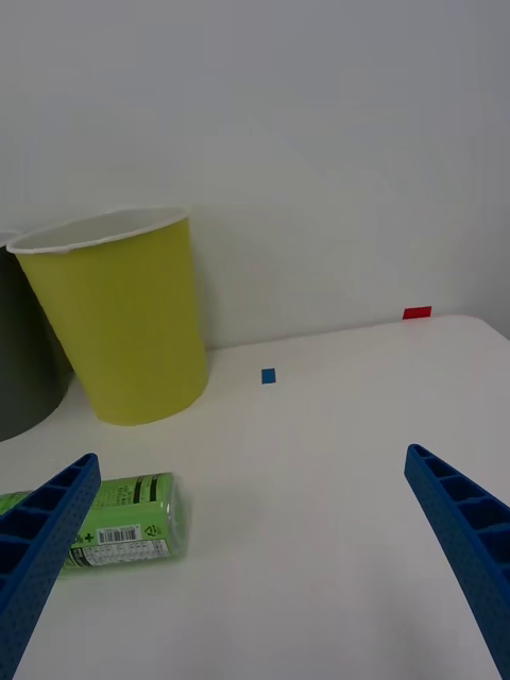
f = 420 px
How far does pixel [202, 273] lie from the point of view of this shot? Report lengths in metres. 0.622 m
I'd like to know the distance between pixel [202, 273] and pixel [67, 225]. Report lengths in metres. 0.193 m
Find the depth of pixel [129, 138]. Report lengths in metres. 0.532 m
